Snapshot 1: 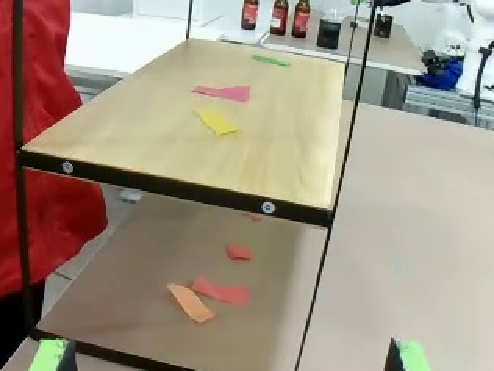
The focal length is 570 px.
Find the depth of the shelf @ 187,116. about 42.9 cm
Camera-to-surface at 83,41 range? about 130.7 cm
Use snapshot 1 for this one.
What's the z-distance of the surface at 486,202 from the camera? about 76.0 cm
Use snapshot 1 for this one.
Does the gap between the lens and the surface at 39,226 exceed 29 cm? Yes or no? yes
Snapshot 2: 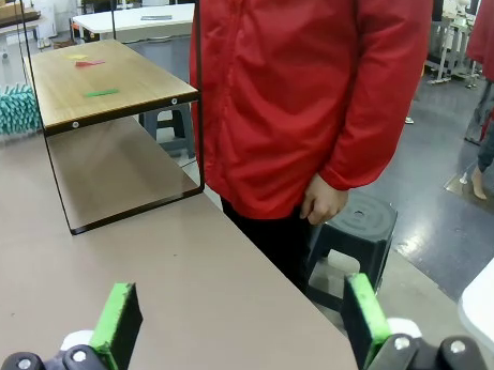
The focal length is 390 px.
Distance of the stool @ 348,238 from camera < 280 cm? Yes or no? yes
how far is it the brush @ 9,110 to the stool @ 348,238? about 105.4 cm
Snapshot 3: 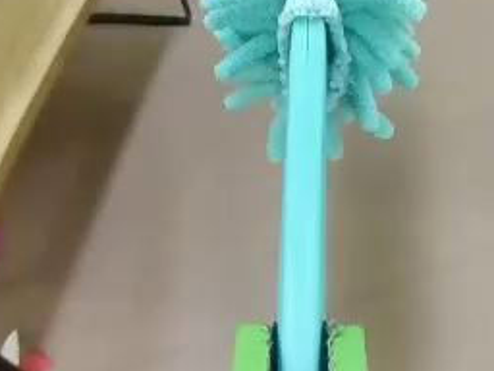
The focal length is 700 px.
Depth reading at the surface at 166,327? about 53.5 cm
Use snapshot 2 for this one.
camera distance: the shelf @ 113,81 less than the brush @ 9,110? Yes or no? yes
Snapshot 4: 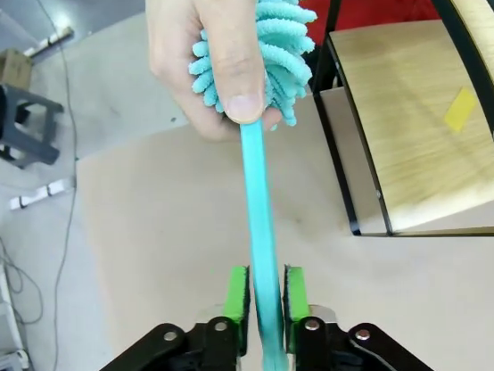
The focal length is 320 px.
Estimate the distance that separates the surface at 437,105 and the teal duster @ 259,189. about 22.6 cm
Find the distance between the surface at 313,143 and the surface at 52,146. about 147.3 cm
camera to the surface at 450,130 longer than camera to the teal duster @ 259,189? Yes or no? yes
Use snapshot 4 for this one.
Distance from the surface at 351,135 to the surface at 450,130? about 18.0 cm
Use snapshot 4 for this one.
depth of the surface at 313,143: about 43.5 cm
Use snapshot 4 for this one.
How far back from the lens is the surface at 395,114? about 26.7 cm
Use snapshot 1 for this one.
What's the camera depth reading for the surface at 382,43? about 229.0 cm
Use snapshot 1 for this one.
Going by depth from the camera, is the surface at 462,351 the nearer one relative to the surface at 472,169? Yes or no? yes
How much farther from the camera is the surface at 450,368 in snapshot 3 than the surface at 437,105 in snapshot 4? 21.5 cm
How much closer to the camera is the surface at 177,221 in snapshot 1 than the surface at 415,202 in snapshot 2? 149.0 cm
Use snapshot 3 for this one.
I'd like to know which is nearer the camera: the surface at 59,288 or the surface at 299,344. the surface at 299,344
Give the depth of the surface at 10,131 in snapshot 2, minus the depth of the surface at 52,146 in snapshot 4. -74.2 cm
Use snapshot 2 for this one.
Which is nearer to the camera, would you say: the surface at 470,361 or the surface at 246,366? the surface at 470,361
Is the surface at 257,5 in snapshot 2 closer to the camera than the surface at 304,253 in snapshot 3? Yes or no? no
